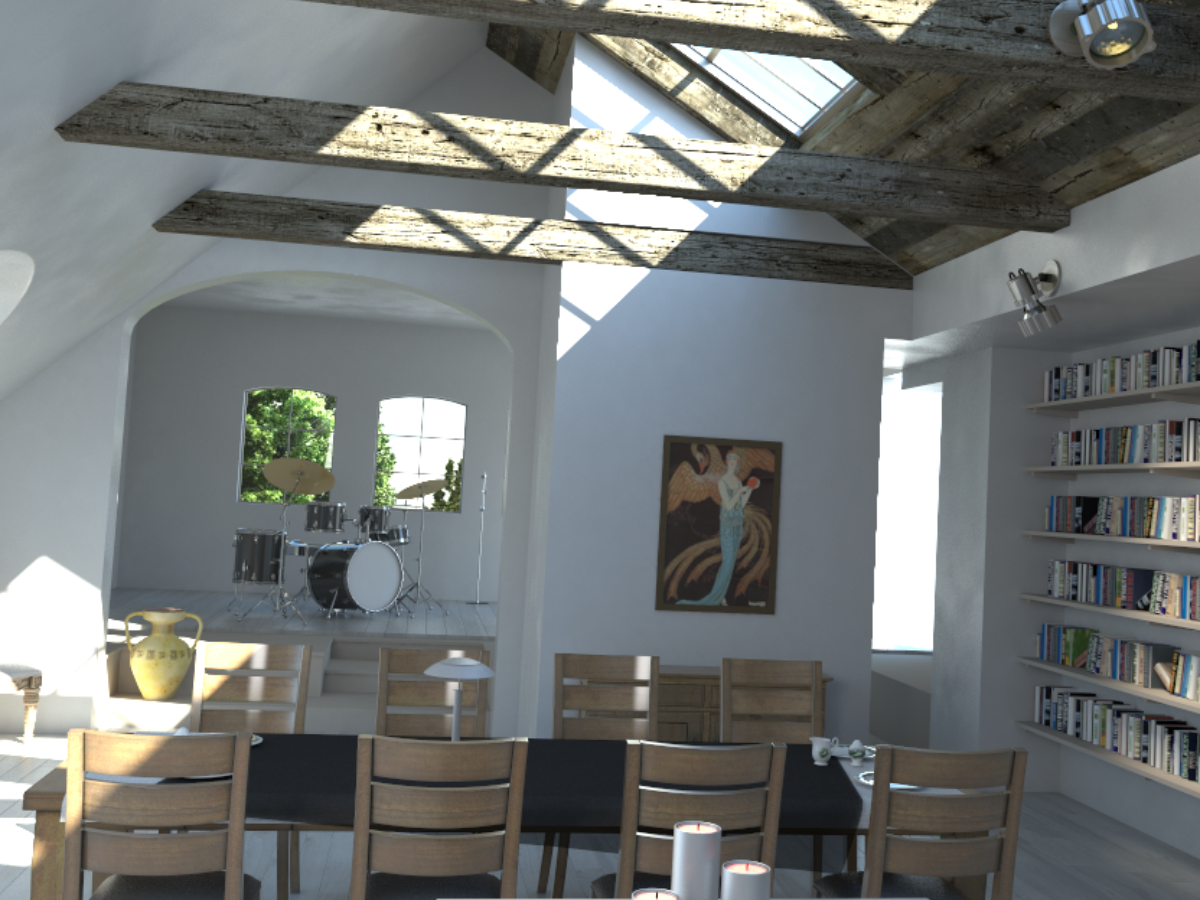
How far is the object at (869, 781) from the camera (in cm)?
446.0
